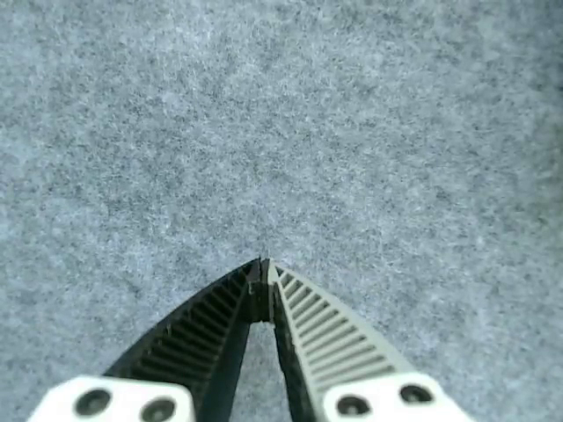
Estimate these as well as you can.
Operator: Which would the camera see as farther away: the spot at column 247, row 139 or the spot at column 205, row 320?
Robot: The spot at column 247, row 139 is further.
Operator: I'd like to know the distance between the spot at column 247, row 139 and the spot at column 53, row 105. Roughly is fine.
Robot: Best guess: 6 cm.
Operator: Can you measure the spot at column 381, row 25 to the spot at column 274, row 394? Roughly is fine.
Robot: The distance is about 12 cm.
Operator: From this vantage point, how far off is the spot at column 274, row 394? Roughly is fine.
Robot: I'd say 12 cm.
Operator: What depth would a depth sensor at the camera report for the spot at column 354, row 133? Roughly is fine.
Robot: Roughly 13 cm.
